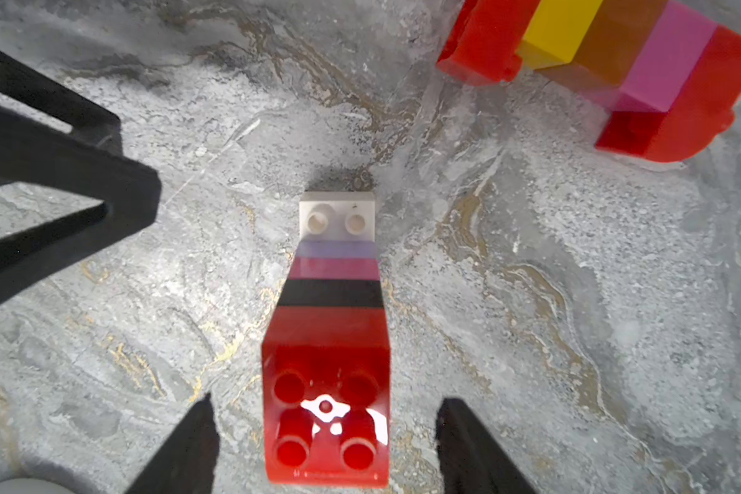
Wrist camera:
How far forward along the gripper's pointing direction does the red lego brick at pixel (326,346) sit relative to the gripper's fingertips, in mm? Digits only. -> 13
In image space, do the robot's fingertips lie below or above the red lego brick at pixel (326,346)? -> Below
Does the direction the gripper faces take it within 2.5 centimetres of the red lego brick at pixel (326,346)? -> Yes
